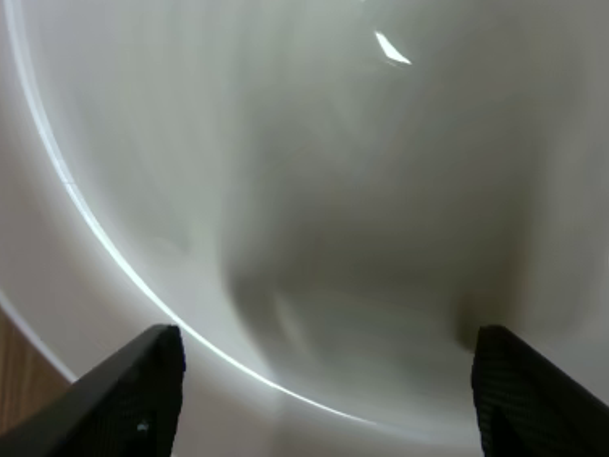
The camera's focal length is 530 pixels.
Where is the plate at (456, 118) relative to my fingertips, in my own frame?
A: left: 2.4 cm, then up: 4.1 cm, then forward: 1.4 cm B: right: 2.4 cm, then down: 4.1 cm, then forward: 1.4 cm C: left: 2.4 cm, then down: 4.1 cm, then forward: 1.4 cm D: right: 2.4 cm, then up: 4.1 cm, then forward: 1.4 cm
D
